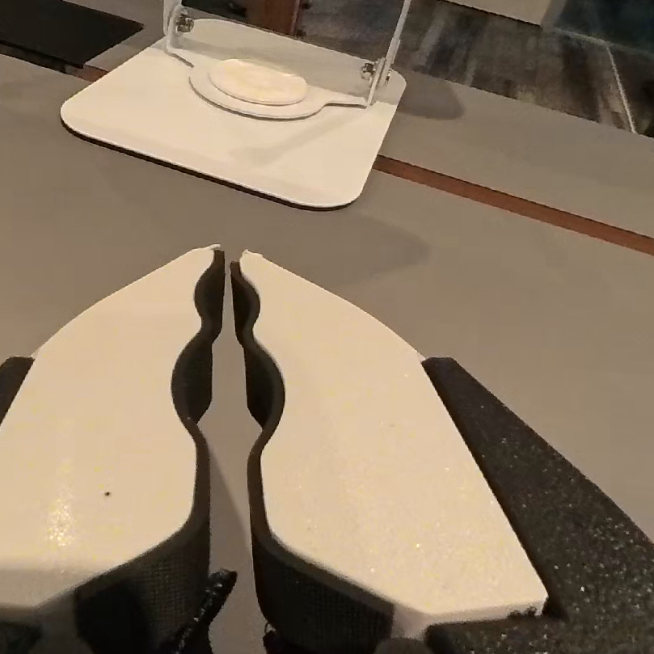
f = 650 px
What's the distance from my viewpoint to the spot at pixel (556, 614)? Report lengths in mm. Maybe 67 millimetres.
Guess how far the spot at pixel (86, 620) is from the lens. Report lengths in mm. It's roughly 61 millimetres from the lens.
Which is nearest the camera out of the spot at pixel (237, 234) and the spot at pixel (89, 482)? That's the spot at pixel (89, 482).
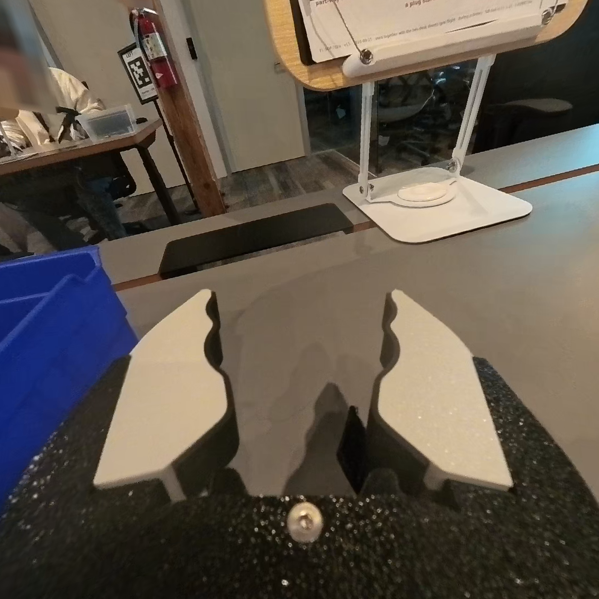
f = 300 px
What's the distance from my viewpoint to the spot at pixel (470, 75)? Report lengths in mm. Maybe 2799 millimetres.
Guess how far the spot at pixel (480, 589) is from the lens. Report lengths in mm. It's roughly 41 millimetres from the lens.
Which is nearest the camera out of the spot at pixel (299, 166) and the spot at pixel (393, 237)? That's the spot at pixel (393, 237).
